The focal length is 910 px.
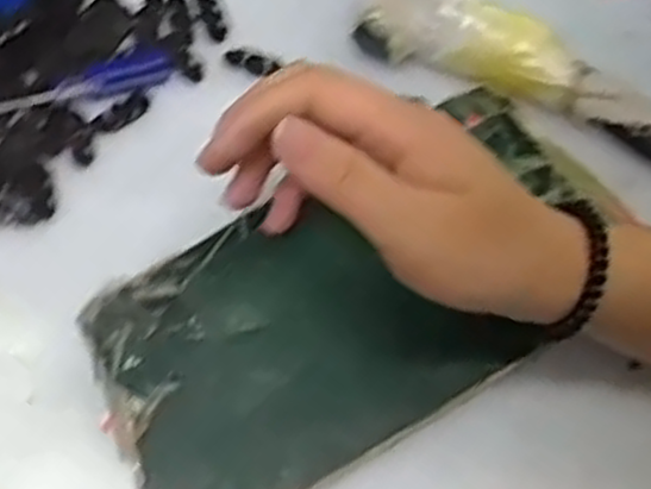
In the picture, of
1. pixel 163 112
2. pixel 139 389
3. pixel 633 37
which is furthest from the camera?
pixel 633 37

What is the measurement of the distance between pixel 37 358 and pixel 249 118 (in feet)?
0.441

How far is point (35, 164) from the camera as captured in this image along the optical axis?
0.394 metres

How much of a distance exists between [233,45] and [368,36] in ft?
0.209

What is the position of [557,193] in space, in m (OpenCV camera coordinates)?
(0.095, -0.021, 0.391)

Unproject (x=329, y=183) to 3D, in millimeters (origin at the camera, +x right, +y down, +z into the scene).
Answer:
(1, -19, 288)

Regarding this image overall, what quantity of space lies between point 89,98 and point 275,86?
0.136 meters

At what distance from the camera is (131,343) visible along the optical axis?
344 millimetres

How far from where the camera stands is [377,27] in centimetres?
42.1

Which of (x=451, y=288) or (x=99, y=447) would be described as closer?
(x=451, y=288)

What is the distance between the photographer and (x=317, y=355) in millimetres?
351

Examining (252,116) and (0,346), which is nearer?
(252,116)

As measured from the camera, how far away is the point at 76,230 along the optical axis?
386 mm

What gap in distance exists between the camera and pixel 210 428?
33.5 cm

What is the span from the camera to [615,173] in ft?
1.414

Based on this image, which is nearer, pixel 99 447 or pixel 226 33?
pixel 99 447

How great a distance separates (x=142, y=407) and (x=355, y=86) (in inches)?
5.52

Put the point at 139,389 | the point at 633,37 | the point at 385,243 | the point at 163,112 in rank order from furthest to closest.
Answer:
1. the point at 633,37
2. the point at 163,112
3. the point at 139,389
4. the point at 385,243

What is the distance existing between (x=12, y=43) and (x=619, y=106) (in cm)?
27.4

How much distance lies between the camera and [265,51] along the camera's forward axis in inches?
17.22

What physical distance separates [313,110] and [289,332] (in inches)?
3.69

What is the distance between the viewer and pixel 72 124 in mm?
405

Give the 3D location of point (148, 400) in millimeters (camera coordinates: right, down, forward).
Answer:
(-66, 58, 335)
